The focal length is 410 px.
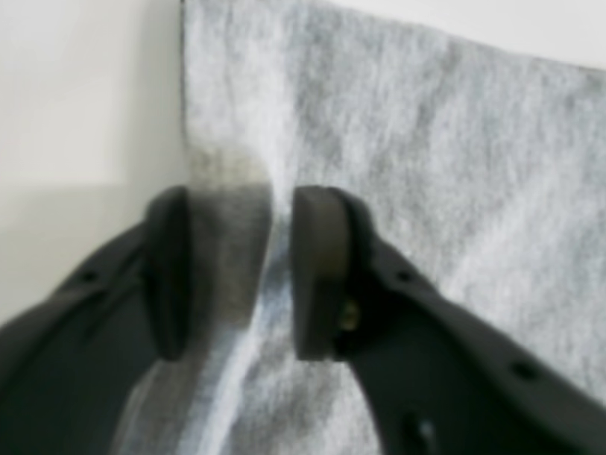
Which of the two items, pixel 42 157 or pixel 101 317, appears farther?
pixel 42 157

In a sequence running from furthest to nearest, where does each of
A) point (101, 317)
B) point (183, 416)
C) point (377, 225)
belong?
point (377, 225), point (183, 416), point (101, 317)

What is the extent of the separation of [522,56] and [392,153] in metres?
0.068

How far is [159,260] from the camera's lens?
8.2 centimetres

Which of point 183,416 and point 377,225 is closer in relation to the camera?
point 183,416

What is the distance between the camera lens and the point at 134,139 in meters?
0.120

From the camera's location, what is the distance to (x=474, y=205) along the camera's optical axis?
147mm

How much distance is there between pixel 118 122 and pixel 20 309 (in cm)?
6.1

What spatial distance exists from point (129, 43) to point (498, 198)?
134mm

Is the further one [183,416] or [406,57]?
[406,57]

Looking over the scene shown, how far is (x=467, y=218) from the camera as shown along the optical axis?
14.5 centimetres

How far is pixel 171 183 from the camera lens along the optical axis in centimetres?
11.9

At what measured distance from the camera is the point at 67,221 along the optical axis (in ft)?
0.362

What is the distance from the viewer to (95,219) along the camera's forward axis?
112mm

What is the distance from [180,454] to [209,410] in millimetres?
13

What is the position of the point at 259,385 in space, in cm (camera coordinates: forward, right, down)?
(11.1, -1.2, 4.4)

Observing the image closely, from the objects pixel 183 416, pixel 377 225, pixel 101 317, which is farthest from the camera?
pixel 377 225

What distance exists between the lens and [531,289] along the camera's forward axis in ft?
0.490

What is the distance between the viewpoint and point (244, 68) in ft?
0.406

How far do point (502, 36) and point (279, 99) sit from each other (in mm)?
93

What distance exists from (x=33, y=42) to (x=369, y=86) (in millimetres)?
109

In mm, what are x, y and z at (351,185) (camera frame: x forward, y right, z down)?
(137, 15, -14)

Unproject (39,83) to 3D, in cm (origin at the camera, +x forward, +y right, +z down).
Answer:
(11.6, -8.1, -4.4)
